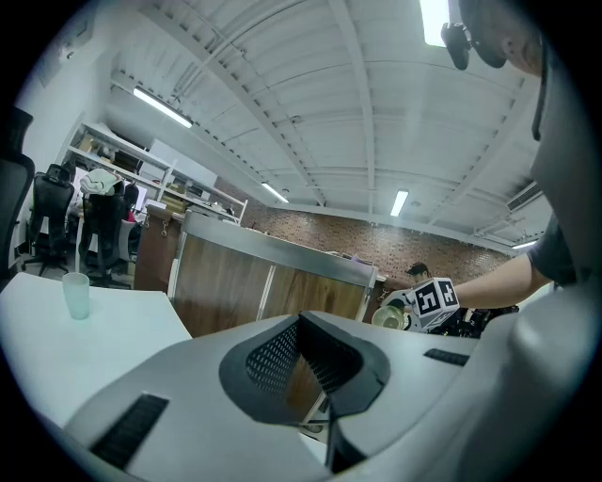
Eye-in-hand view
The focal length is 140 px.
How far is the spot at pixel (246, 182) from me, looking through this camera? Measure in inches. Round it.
The depth is 158 inches.
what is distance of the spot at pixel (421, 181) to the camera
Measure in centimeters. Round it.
209 centimeters or so.
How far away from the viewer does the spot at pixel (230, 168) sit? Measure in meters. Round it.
The camera is 3.45 meters from the spot at pixel (230, 168).
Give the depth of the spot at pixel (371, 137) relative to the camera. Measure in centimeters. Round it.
Looks like 151 centimeters.
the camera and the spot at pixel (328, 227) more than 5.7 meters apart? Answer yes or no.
No
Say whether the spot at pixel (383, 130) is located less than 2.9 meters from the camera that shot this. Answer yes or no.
Yes
